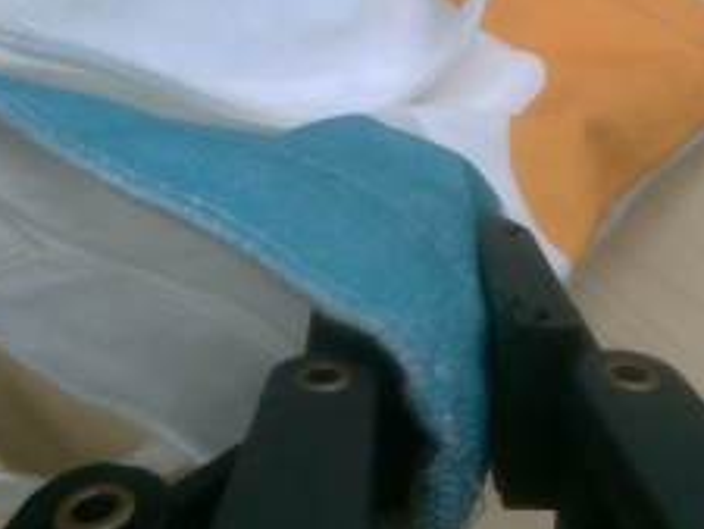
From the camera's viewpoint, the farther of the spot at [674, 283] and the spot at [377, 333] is the spot at [674, 283].
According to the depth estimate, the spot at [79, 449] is 16 cm from the camera.
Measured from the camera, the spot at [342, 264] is 9 cm away.
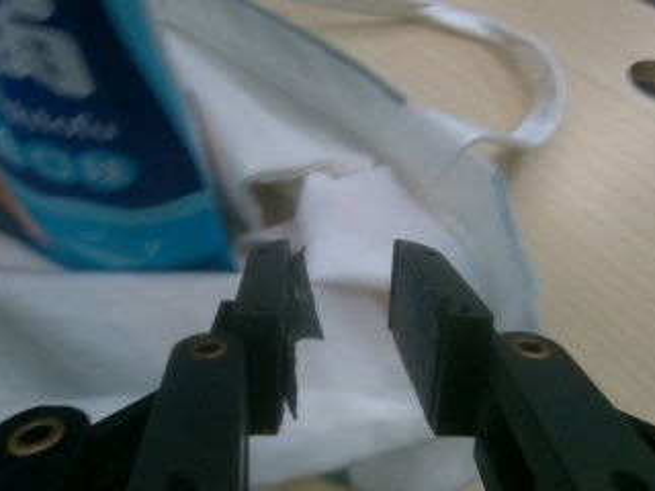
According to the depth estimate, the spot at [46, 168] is 15 cm from the camera.
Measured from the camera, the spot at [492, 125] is 28 cm away.
